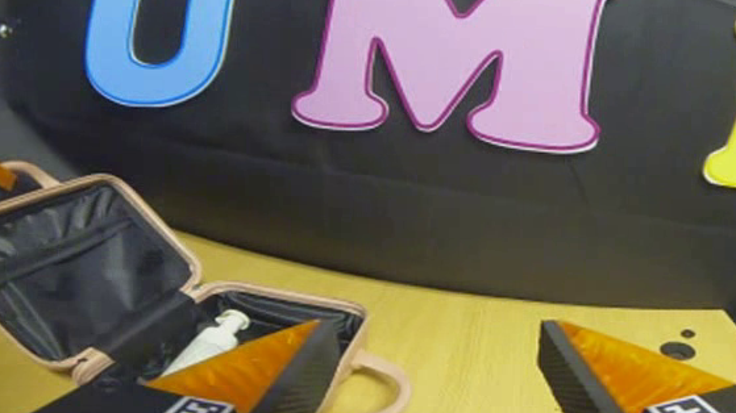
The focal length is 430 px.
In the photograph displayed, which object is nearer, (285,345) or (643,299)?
(285,345)

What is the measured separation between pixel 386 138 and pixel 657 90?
35.4cm

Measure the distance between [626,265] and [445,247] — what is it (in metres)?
0.27

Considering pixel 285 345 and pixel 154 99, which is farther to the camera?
pixel 154 99

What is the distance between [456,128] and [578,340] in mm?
412

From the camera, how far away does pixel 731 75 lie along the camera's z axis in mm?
361

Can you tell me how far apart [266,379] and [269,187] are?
52.7 centimetres

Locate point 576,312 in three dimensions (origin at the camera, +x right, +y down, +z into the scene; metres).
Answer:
(0.316, 0.195, 0.578)

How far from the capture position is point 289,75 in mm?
526

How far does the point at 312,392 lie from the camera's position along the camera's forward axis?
117 mm

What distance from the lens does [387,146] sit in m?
0.53

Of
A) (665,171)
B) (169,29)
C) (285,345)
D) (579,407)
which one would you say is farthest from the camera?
(169,29)

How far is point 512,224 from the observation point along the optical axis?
21.18 inches

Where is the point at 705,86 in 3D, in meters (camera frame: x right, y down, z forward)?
(0.418, -0.167, 0.380)

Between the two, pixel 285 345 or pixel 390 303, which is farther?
pixel 390 303

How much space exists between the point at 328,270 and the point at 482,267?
0.822 ft

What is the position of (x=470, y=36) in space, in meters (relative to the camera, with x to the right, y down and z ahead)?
(0.115, -0.227, 0.444)

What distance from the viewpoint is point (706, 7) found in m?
0.34

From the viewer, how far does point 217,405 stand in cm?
8.1

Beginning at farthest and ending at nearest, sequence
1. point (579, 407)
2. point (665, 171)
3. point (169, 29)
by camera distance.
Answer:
1. point (169, 29)
2. point (665, 171)
3. point (579, 407)

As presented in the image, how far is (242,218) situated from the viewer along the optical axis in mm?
661

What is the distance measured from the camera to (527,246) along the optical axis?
55.0 centimetres

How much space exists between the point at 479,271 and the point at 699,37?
1.598 feet
